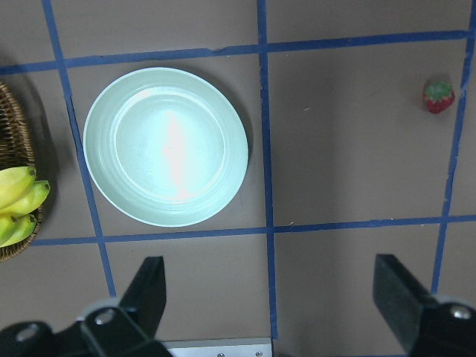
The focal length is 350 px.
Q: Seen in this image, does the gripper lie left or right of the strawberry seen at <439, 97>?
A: left
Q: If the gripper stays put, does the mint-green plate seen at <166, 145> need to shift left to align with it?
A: no
